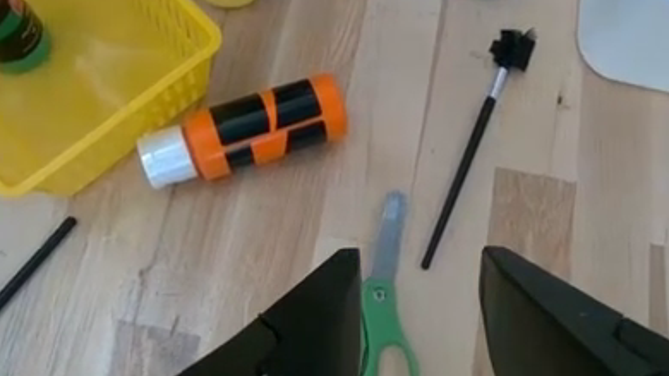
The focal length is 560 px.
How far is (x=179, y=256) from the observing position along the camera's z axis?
0.915ft

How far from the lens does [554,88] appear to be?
1.034ft

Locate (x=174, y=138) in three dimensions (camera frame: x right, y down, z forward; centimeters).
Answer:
(-7.4, -2.3, 26.5)

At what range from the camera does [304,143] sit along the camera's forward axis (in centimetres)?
27.9

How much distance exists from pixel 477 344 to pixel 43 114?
25.0cm

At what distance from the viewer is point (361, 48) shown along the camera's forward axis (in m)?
0.318

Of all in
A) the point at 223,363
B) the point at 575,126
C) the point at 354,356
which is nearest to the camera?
the point at 223,363

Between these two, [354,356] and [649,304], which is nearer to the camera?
[354,356]

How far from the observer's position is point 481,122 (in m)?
0.302

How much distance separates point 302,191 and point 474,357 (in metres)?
0.120

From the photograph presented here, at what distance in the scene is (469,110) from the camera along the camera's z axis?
309 mm

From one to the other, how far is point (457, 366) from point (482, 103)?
0.144 meters

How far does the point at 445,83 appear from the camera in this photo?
0.313m

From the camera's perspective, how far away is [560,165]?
0.986ft

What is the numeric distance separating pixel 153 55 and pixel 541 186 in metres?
0.223

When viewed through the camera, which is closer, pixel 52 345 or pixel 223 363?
pixel 223 363

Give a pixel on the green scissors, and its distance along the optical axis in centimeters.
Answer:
(378, 345), 26.7 centimeters

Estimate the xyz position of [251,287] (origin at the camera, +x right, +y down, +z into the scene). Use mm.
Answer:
(-40, 48, 276)
